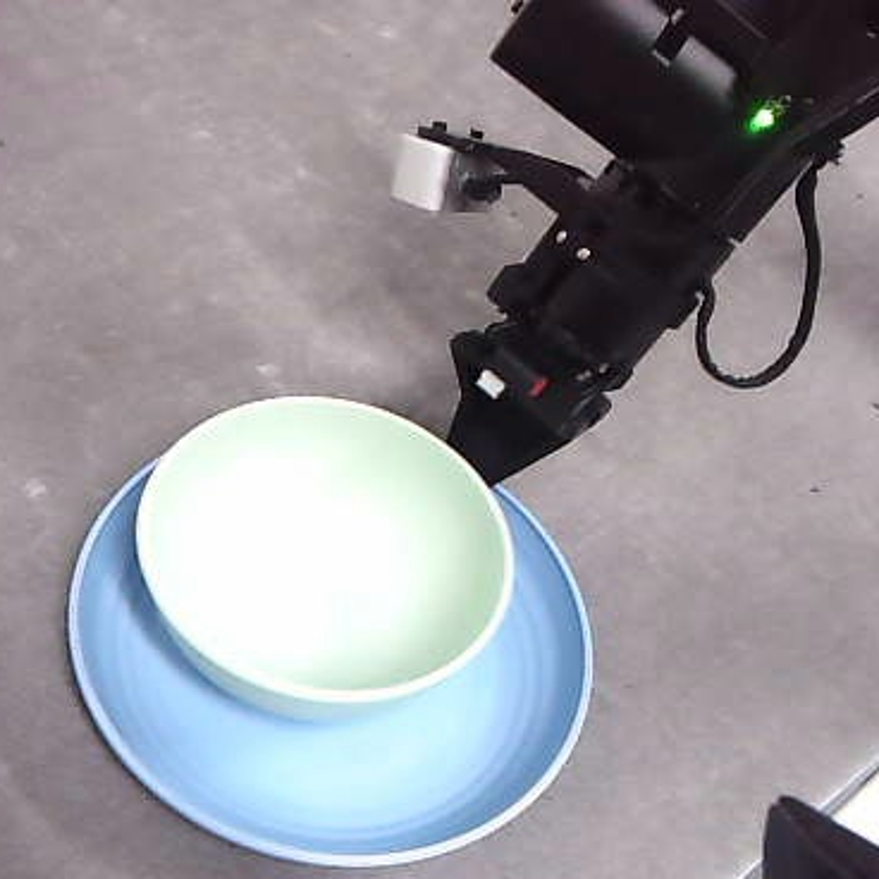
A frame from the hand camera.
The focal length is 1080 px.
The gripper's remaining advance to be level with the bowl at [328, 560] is 305 mm.
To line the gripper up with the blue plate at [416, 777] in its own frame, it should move 16 mm right and 139 mm down.
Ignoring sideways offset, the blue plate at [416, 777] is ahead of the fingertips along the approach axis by 242 mm.
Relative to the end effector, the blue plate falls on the right.
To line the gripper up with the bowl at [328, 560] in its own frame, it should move 18 mm left and 76 mm down.
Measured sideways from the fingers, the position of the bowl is 18 mm left.
